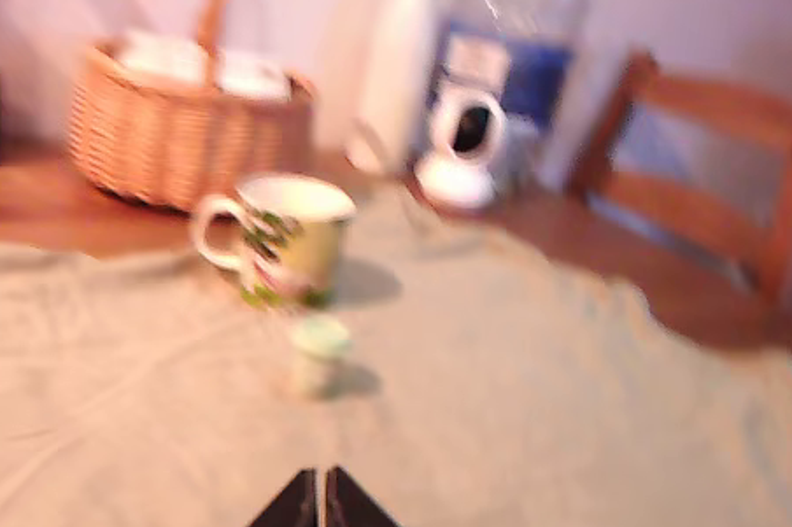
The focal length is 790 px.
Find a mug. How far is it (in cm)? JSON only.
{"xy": [295, 216], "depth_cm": 52.9}
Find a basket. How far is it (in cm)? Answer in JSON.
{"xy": [155, 140], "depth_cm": 66.3}
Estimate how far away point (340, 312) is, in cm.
58.0
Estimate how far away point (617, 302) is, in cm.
65.9
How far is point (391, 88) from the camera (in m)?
0.892
